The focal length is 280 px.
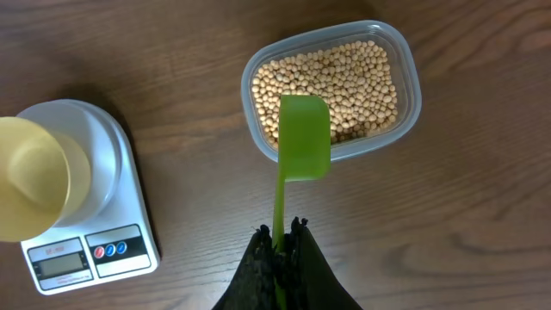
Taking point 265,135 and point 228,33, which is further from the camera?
point 228,33

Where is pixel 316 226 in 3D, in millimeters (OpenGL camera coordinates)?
(51, -87, -330)

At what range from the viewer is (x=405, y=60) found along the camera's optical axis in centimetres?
25.3

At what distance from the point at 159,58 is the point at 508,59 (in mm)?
409

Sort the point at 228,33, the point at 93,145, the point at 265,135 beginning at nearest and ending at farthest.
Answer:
the point at 265,135, the point at 93,145, the point at 228,33

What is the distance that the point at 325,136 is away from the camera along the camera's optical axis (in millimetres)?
124

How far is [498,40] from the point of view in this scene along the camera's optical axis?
31.8 cm

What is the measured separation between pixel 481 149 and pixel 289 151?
1.003 ft

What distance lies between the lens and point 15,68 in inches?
13.79

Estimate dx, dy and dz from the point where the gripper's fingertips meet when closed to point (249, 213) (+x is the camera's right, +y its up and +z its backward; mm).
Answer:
(-28, -36, -240)

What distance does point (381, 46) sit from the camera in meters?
0.271

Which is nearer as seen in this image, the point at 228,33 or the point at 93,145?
the point at 93,145

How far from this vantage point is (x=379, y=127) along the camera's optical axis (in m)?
0.277

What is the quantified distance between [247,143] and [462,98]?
25.5 cm

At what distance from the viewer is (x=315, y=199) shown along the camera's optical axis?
0.330m

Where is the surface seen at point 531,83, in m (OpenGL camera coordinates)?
(0.295, 0.080, -0.316)

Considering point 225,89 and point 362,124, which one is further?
point 225,89

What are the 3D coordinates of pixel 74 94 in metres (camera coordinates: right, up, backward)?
(-0.248, 0.074, -0.346)

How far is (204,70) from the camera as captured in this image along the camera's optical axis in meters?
0.338

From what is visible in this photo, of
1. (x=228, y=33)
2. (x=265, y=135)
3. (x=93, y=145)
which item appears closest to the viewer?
(x=265, y=135)

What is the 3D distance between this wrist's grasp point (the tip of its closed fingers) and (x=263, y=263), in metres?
0.020

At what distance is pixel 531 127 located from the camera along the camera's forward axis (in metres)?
0.316

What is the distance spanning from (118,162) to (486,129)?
16.58 inches

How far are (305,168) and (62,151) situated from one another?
0.250 m

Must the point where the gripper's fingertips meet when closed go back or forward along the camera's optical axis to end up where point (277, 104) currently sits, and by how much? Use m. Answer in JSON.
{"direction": "forward", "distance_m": 0.179}

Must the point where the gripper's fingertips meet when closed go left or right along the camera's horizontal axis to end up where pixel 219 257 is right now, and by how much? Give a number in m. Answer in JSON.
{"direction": "left", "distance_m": 0.065}

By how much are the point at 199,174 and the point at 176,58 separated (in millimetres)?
144
